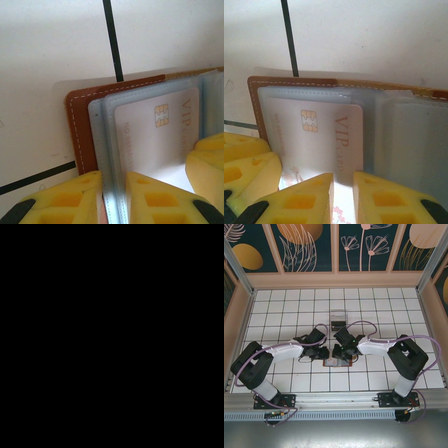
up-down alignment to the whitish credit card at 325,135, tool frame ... up 0.02 meters
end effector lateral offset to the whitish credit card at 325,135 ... left 0.01 meters
